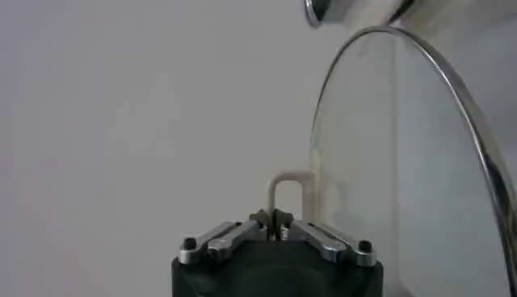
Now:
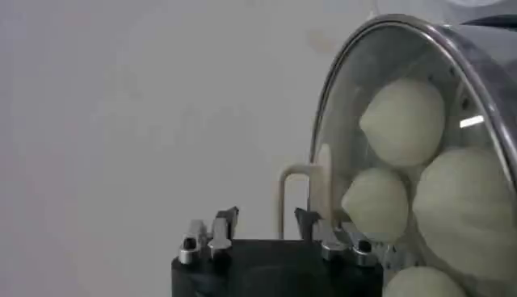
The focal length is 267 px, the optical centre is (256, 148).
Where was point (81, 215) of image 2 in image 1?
[99, 37]
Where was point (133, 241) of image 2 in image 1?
[148, 57]
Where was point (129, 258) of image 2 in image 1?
[147, 71]
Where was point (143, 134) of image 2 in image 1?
out of view
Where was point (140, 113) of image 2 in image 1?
out of view
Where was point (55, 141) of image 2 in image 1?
out of view
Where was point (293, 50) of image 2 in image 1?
out of view
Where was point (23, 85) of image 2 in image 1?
out of view
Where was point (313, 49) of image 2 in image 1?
out of view
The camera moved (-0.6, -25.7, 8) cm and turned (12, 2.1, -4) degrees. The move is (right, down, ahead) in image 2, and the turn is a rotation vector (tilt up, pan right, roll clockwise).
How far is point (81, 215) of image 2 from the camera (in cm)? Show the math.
Match in image 1: (99, 37)
Lens distortion: small
Without the rotation = (99, 37) rotated by (-12, -2.1, 4) degrees = (102, 86)
Shift in y = 86 − 215 = -129 px
Pixels from centre = 86 − 148 = -62 px
Depth = (focal length × move down − pixels from centre × move ahead) ÷ shift = (267 × (-25.7) − (-62) × 8) ÷ (-129) = (-6861.9 − (-496)) ÷ (-129) = -6365.9 ÷ (-129) = 49.3 cm
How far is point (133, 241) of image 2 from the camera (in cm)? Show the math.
Match in image 1: (148, 57)
Lens distortion: small
Without the rotation = (148, 57) rotated by (-12, -2.1, 4) degrees = (147, 108)
Shift in y = 108 − 241 = -133 px
Pixels from centre = 108 − 148 = -40 px
Depth = (focal length × move down − pixels from centre × move ahead) ÷ shift = (267 × (-25.7) − (-40) × 8) ÷ (-133) = (-6861.9 − (-320)) ÷ (-133) = -6541.9 ÷ (-133) = 49.2 cm
